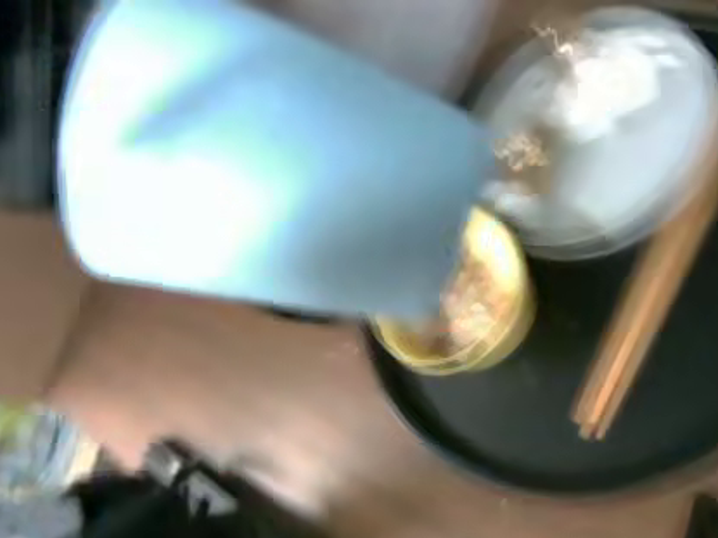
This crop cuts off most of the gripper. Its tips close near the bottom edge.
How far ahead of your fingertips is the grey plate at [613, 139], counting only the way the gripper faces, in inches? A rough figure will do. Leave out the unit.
14
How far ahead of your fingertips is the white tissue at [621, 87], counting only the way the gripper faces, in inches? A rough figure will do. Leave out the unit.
14
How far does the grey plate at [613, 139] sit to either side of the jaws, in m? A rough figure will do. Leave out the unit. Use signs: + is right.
0.13
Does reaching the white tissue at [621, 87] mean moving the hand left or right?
right
